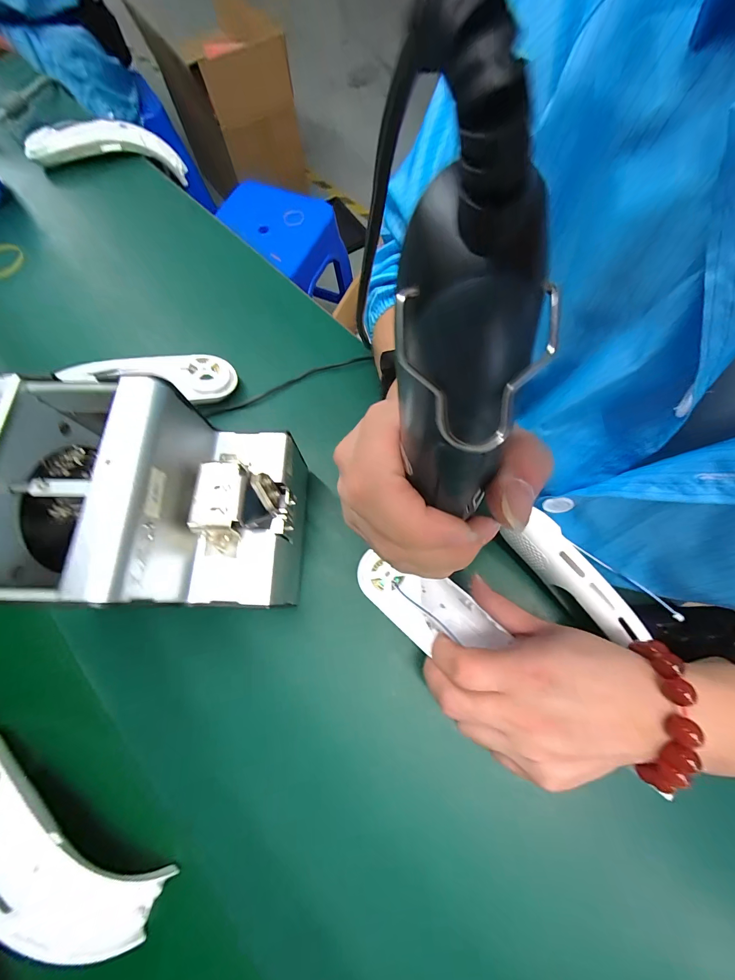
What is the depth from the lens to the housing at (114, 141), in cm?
48.8
